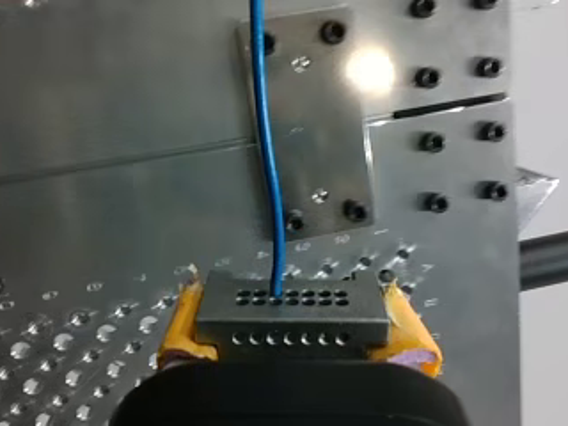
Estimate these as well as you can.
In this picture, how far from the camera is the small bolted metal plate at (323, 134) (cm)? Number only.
24.4
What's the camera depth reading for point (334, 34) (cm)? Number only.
23.5
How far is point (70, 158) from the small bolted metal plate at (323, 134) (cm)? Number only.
11.2
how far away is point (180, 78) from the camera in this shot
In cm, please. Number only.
23.2
